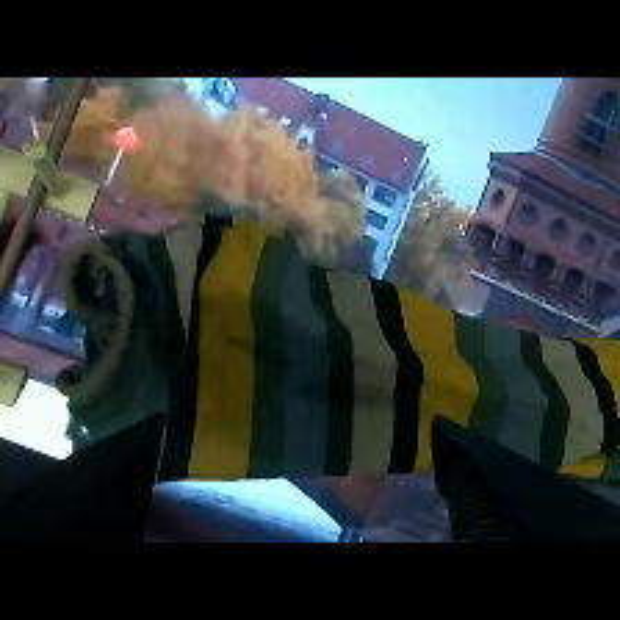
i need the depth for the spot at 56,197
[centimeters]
Approx. 33.6 cm.
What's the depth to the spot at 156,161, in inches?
Approx. 14.1 in.
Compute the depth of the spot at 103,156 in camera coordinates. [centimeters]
Approx. 35.2 cm.
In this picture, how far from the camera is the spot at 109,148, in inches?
Approx. 13.9 in.
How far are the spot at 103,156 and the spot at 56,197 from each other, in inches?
Approx. 1.4 in.
